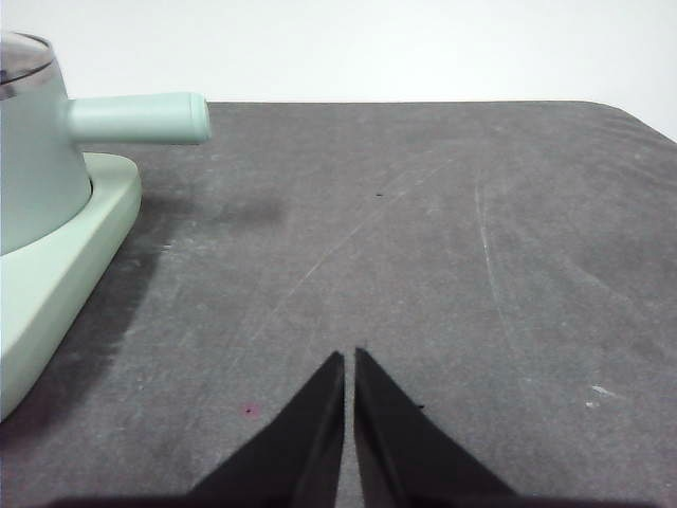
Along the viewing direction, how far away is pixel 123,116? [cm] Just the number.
28.3

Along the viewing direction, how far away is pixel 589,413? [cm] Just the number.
25.1

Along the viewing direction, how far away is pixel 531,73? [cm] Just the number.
68.7

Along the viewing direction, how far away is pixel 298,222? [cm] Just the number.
40.6

